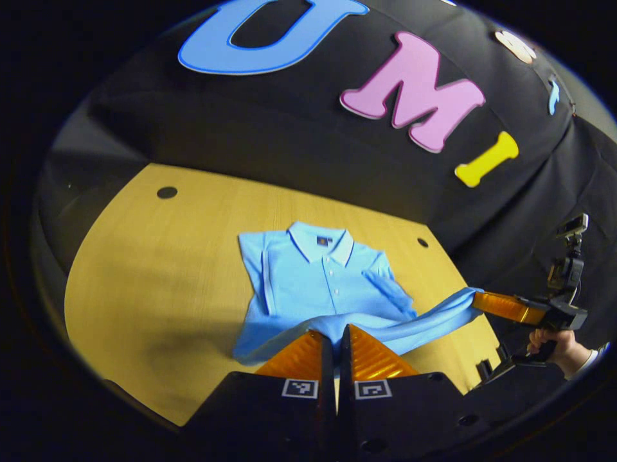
**Question:** Need depth of the light-blue polo shirt located at column 321, row 282 from the camera.
a: 120 mm b: 180 mm c: 269 mm d: 404 mm
**Answer:** d: 404 mm

**Question:** Where along the depth axis is the spot at column 355, row 338, counting from the camera?
a: 110 mm b: 174 mm
**Answer:** a: 110 mm

**Question:** What is the depth value of the spot at column 184, row 178?
a: 497 mm b: 770 mm
**Answer:** a: 497 mm

**Question:** Compute the depth of the spot at column 508, row 278 in camera coordinates.
a: 61 mm b: 132 mm c: 286 mm d: 621 mm
**Answer:** d: 621 mm

**Question:** Seen from the camera, which is farther off, the spot at column 182, row 332 or the spot at column 231, row 161?
a: the spot at column 231, row 161 b: the spot at column 182, row 332
**Answer:** a: the spot at column 231, row 161

**Question:** I need to know if the spot at column 380, row 94 is closer than 700 mm to the camera.
a: Yes b: No
**Answer:** a: Yes

**Question:** How far does the spot at column 300, row 373 lie from the point of view of this shot?
a: 75 mm b: 141 mm c: 40 mm d: 266 mm
**Answer:** a: 75 mm

